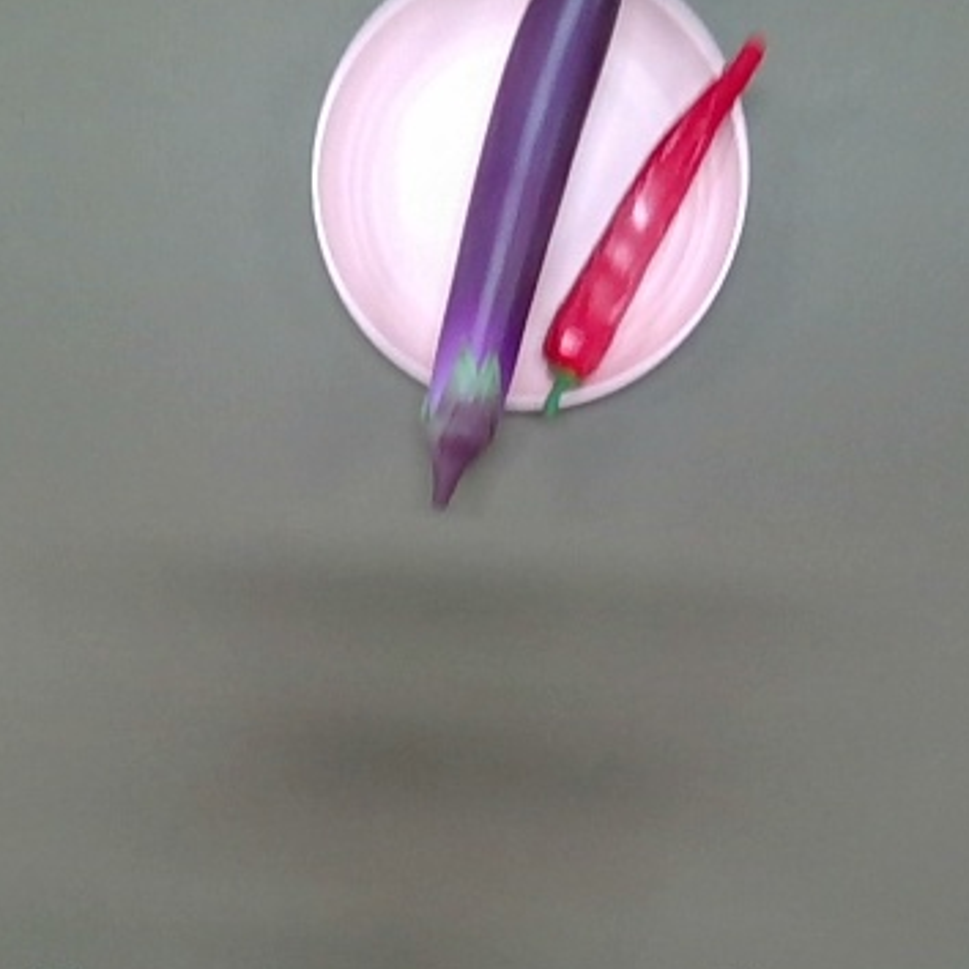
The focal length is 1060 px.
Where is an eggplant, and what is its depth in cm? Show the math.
Position in the image: (554, 67)
Endpoints: (469, 203), (551, 227)
Apparent size = sqrt((551 - 469)^2 + (227 - 203)^2) = 85 px
Real size: about 3.7 cm
Distance = focal length * real size / apparent size = 1060 * 3.7 / 85 = 46.1 cm
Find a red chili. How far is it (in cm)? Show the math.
Position in the image: (584, 327)
Endpoints: (550, 390), (717, 76)
Apparent size = sqrt((717 - 550)^2 + (390 - 76)^2) = 356 px
Real size: about 15.4 cm
Distance = focal length * real size / apparent size = 1060 * 15.4 / 356 = 45.9 cm
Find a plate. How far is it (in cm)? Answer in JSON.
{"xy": [414, 83], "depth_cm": 49.3}
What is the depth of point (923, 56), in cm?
48.1
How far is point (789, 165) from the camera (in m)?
0.49
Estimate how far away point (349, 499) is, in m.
0.54
